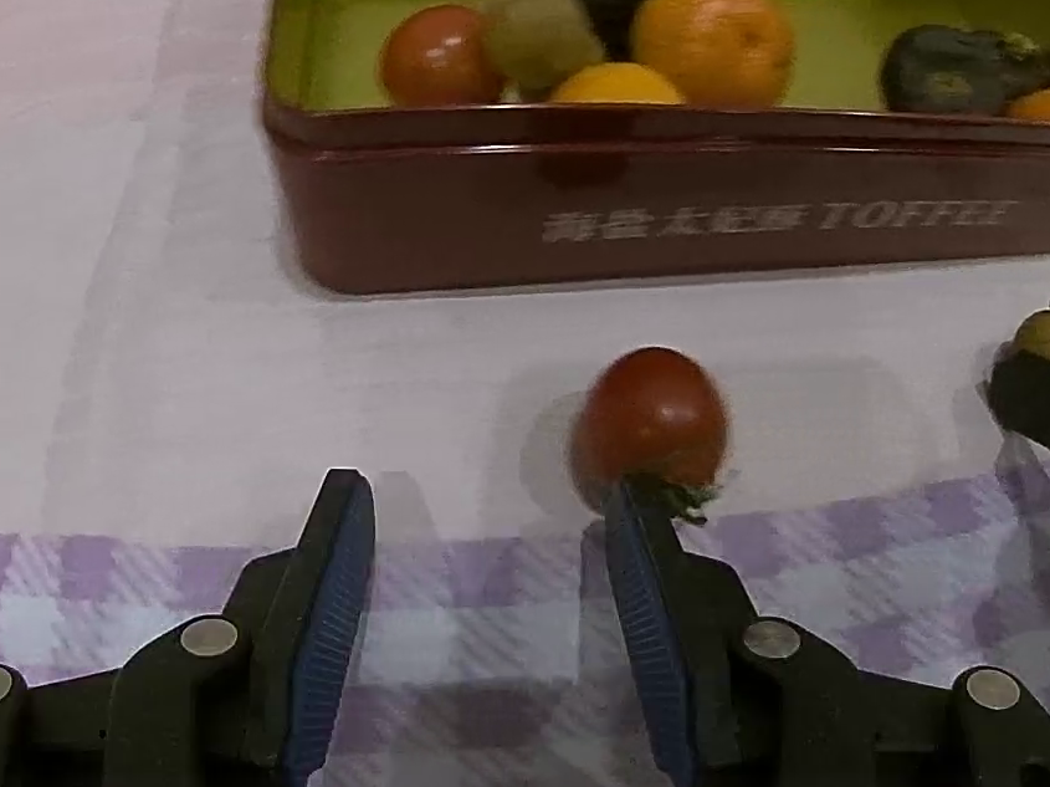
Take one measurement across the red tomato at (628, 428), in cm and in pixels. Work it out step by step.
Actual span ~ 2.8 cm
Opposite edges: (573, 422), (728, 440)
Apparent span = sqrt((728 - 573)**2 + (440 - 422)**2) = 156 px
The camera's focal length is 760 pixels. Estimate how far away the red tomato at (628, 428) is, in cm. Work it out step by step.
Depth = focal length * actual span / apparent span = 760 * 2.8 / 156 = 13.6 cm
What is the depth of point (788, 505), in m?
0.139
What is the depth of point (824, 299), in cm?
16.5
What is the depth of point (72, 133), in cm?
18.8
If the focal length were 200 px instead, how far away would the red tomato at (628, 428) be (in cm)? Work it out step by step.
Depth = focal length * actual span / apparent span = 200 * 2.8 / 156 = 3.6 cm
